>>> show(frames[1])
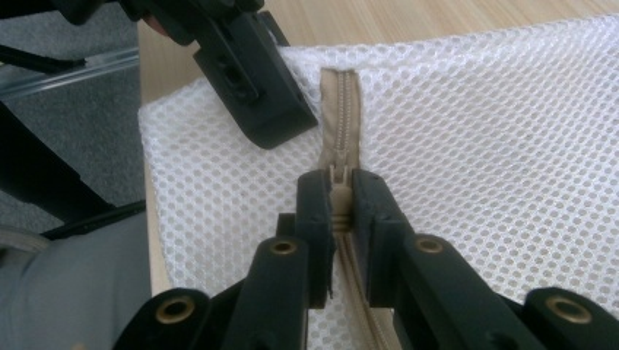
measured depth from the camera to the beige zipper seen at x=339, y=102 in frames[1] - 12.0cm.
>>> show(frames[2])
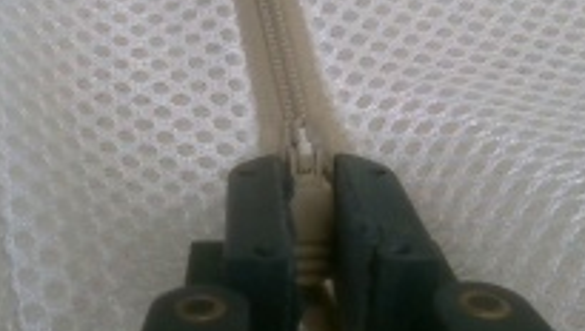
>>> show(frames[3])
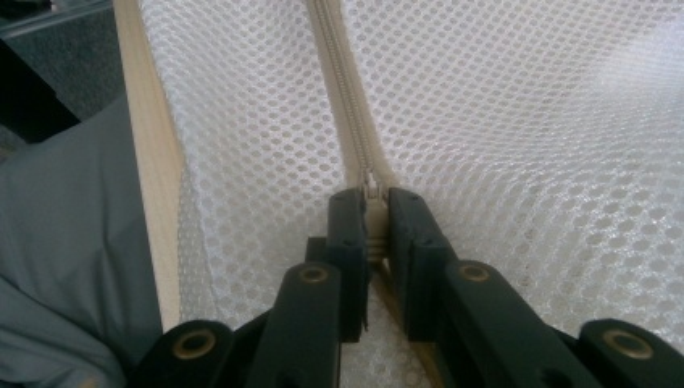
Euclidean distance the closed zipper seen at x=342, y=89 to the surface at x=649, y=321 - 10.1cm.
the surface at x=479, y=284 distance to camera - 6.4cm.
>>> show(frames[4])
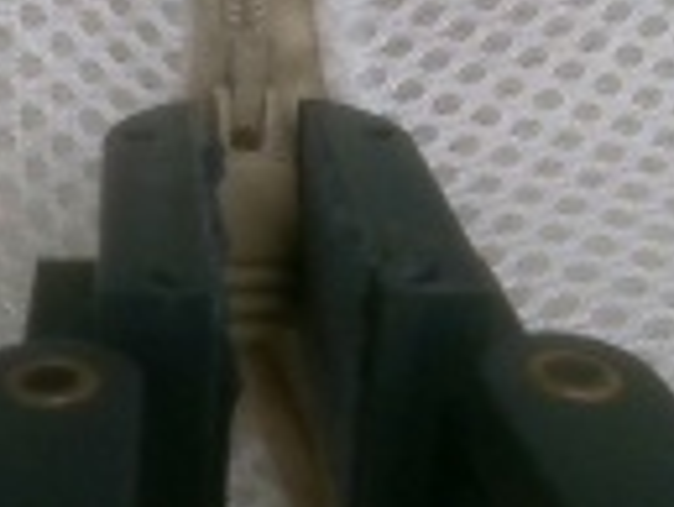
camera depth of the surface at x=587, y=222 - 11.4cm.
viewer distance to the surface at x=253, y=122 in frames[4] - 10.2cm.
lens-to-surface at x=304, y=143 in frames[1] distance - 12.0cm.
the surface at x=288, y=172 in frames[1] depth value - 12.1cm.
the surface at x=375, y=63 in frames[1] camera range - 13.2cm.
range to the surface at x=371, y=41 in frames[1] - 19.2cm.
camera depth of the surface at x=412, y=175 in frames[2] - 10.2cm.
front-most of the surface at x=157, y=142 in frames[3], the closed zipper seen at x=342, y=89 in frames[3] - The closed zipper seen at x=342, y=89 in frames[3].
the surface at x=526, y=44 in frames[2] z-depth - 12.1cm.
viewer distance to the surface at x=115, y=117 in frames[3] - 21.4cm.
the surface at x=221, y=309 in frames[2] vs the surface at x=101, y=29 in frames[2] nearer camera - The surface at x=221, y=309 in frames[2].
